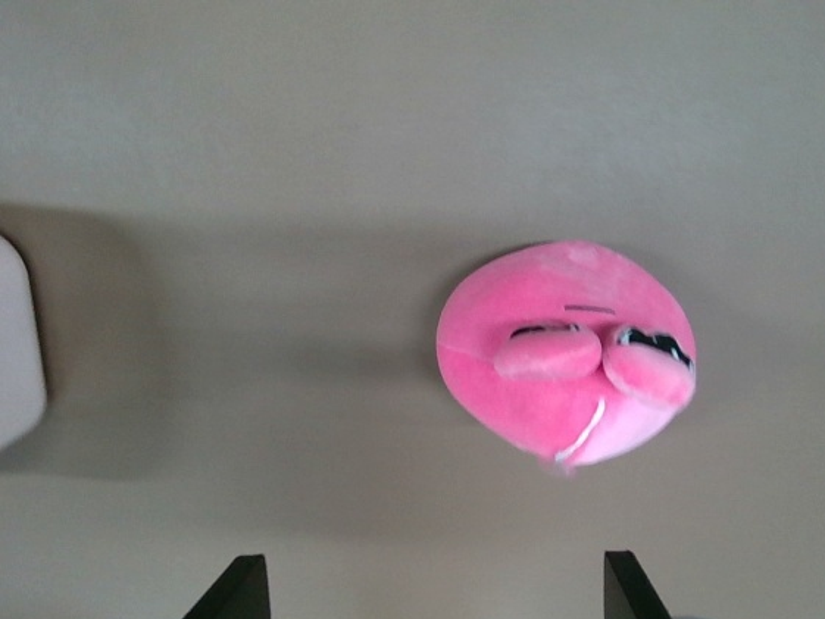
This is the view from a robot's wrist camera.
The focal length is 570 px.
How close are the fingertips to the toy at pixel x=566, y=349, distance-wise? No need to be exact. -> around 0.18 metres
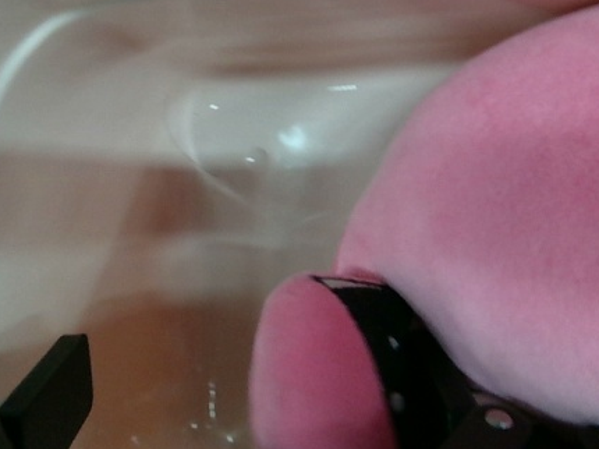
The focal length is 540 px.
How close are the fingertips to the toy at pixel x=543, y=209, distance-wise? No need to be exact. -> around 0.09 metres
